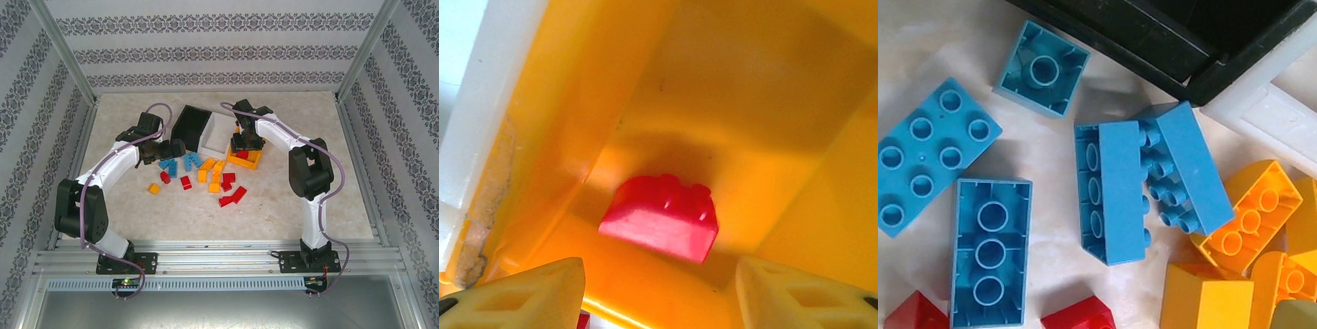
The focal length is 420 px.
Input: depth from camera for the upturned blue brick @ (x=990, y=252)
In cm, please. A rough figure will do. Spell it out.
Output: Eighteen centimetres.
Input: What's the range from the camera to the flat eight-stud brick @ (x=917, y=157), in cm? A rough figure will do. Spell it out.
Output: Sixteen centimetres.
Input: distance from camera to the spot at pixel (x=1214, y=80), in cm? A rough figure will do. Spell it out.
Output: Nineteen centimetres.
Input: Between the flat eight-stud brick @ (x=917, y=157) and the spot at pixel (x=1018, y=286), what's the distance, in cm? A rough figure will do. Spell it out.
Output: Seven centimetres.
Input: What's the distance between the spot at pixel (x=899, y=292) and the upturned blue brick @ (x=990, y=252), in cm? A rough figure will do. Spell it out.
Output: Five centimetres.
Input: how far is the spot at pixel (x=994, y=274) from the spot at pixel (x=1218, y=318) in real life
In cm, please. A rough figure will do. Spell it out.
Output: Eleven centimetres.
Input: Relative to the camera, is the spot at pixel (x=1170, y=214) nearer than the spot at pixel (x=899, y=292)? True or false?
Output: False.
